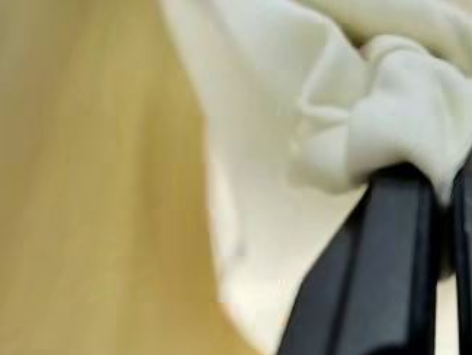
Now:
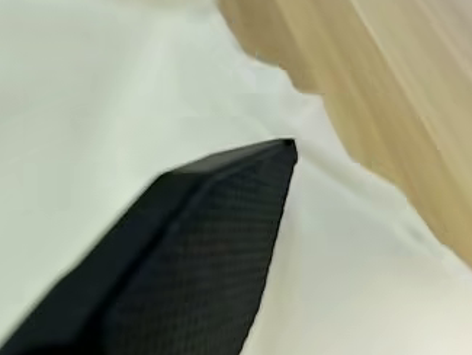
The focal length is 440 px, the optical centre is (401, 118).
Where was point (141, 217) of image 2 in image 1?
on the gripper
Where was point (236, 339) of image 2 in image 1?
on the gripper
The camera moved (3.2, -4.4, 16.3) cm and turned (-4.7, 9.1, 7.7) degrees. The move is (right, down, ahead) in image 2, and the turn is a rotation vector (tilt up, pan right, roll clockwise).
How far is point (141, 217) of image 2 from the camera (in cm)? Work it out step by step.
In image 1: it moves with the camera, so can't triangulate
Estimated depth ≈ 5.9 cm
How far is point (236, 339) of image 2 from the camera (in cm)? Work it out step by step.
In image 1: it moves with the camera, so can't triangulate
Estimated depth ≈ 7.9 cm
